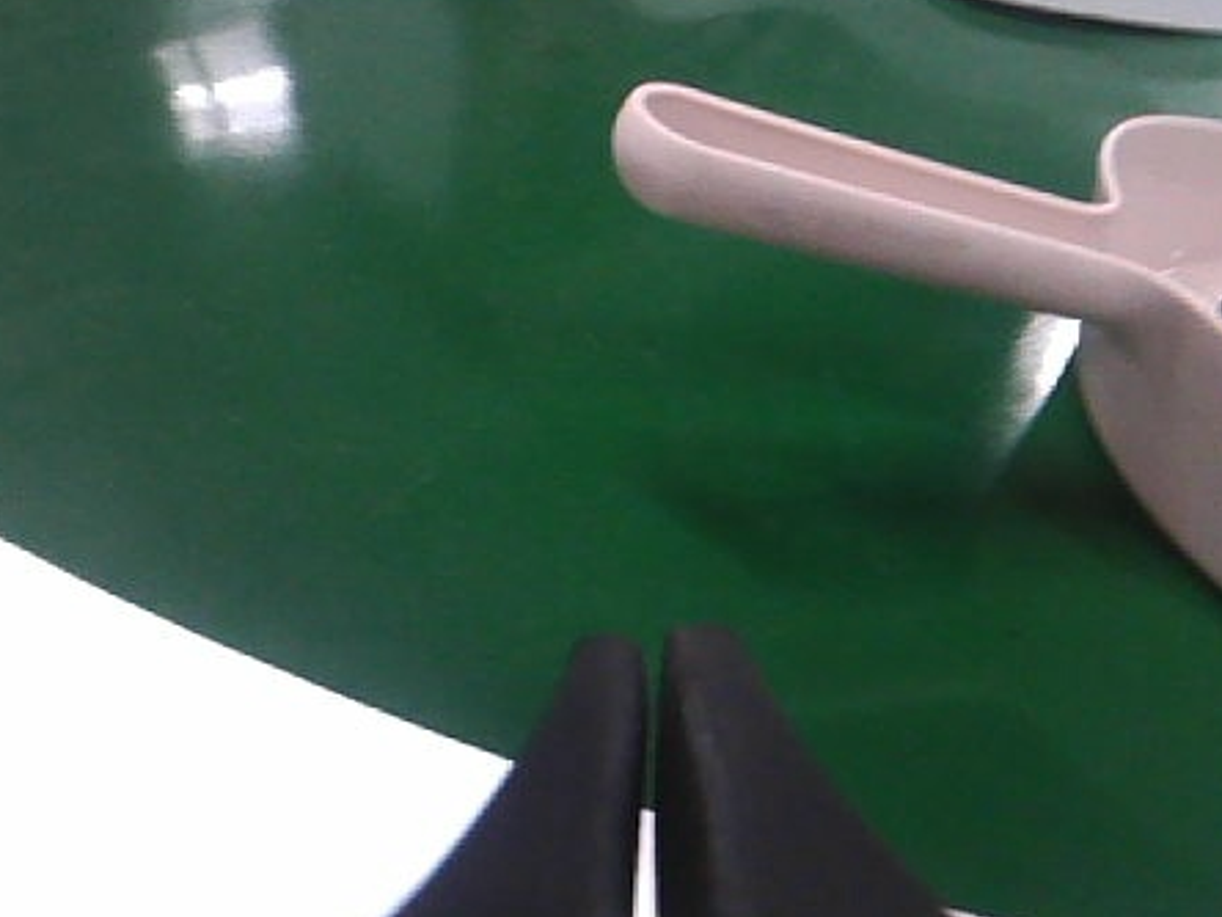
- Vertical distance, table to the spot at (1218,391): 4.8 centimeters
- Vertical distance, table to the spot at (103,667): 0.0 centimeters
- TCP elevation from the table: 11.1 centimeters
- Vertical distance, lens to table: 20.5 centimeters
